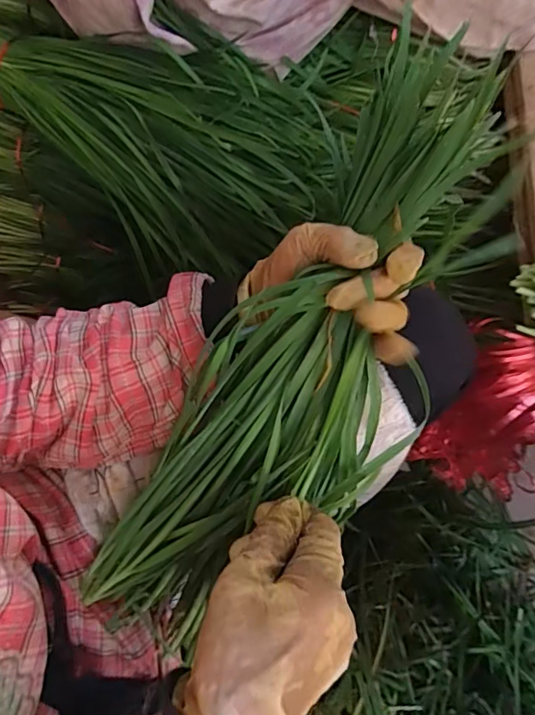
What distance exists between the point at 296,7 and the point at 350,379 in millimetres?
400

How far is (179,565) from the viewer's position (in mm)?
322

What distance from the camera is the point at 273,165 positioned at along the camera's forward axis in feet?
1.65

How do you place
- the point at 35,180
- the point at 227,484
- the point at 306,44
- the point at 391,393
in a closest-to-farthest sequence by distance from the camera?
the point at 227,484 → the point at 391,393 → the point at 306,44 → the point at 35,180

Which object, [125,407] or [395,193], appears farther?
[125,407]

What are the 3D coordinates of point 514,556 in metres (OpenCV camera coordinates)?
(0.337, 0.270, 0.703)

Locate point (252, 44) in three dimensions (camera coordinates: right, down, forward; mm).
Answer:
(-16, -329, 478)

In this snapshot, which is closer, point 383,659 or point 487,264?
point 383,659

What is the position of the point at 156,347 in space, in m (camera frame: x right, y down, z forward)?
(-0.076, -0.007, 0.321)

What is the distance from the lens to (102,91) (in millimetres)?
482

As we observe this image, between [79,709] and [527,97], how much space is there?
0.62 meters

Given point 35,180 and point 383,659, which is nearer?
point 383,659

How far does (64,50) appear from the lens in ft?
1.59

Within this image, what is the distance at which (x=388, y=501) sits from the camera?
2.165 ft

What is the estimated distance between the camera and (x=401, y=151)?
10.95 inches

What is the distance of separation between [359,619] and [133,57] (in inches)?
24.65

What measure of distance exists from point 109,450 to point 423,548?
0.48 meters

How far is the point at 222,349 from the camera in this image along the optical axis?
0.970 feet

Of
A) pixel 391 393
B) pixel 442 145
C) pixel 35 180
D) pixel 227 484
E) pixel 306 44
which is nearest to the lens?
pixel 442 145

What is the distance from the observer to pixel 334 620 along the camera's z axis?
232mm

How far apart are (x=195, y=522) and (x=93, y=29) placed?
50.8 centimetres

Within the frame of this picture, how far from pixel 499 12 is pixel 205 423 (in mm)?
493

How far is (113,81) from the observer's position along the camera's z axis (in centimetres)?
48.2
